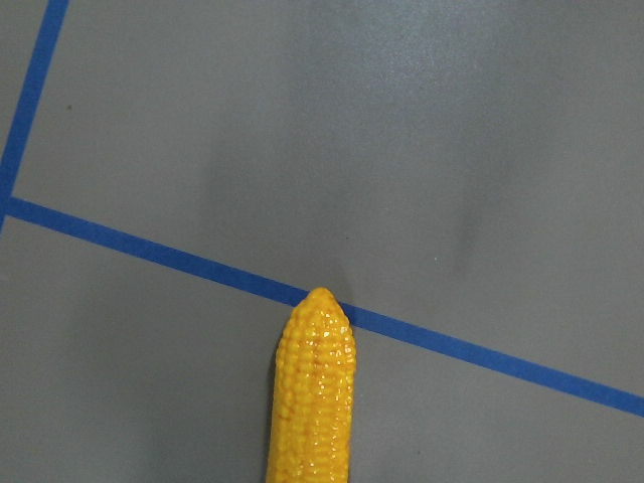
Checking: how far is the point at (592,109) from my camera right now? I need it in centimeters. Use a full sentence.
Measured from the camera, the point at (592,109) is 22.9 cm away.
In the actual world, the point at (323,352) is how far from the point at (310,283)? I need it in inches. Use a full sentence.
The Euclidean distance from the point at (323,352) to the point at (310,283) measures 1.6 in.
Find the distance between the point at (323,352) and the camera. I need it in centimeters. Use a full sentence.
The distance between the lens and the point at (323,352) is 20.3 cm.
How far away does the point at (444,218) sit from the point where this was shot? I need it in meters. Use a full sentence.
The z-distance from the camera to the point at (444,218) is 0.232 m.
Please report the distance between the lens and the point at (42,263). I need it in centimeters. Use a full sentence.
Along the camera's viewing axis, the point at (42,263) is 23.3 cm out.
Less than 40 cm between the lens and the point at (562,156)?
yes
